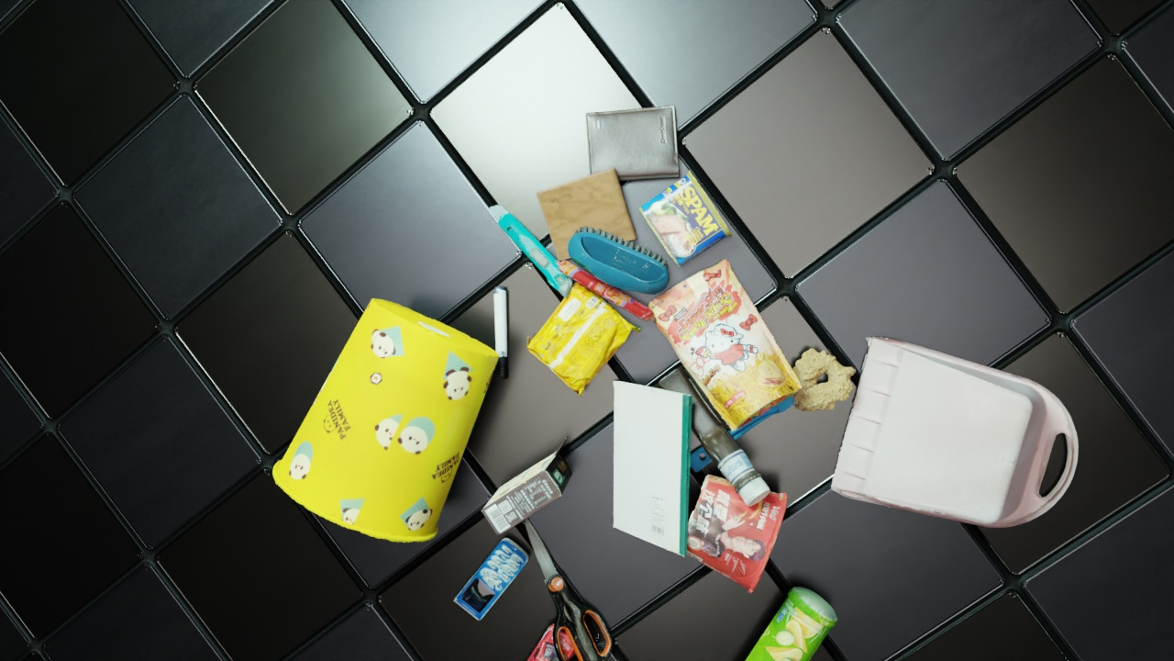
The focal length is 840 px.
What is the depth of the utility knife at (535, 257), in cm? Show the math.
Edges: (495, 205), (569, 291)
Physical size across the line of sight ≈ 15.6 cm
Apparent size = sqrt((569 - 495)^2 + (291 - 205)^2) = 113 px
Depth = focal length * physical size / apparent size = 840 * 15.6 / 113 = 116.0 cm
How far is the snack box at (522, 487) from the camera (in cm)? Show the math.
Edges: (486, 519), (568, 465)
Physical size across the line of sight ≈ 13.3 cm
Apparent size = sqrt((568 - 486)^2 + (519 - 465)^2) = 98 px
Depth = focal length * physical size / apparent size = 840 * 13.3 / 98 = 114.0 cm
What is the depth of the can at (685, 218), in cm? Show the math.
Edges: (665, 189), (704, 250)
Physical size across the line of sight ≈ 9.6 cm
Apparent size = sqrt((704 - 665)^2 + (250 - 189)^2) = 72 px
Depth = focal length * physical size / apparent size = 840 * 9.6 / 72 = 112.0 cm
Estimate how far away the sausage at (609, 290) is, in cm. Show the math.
Edges: (557, 262), (653, 319)
Physical size across the line of sight ≈ 14.9 cm
Apparent size = sqrt((653 - 557)^2 + (319 - 262)^2) = 112 px
Depth = focal length * physical size / apparent size = 840 * 14.9 / 112 = 111.8 cm
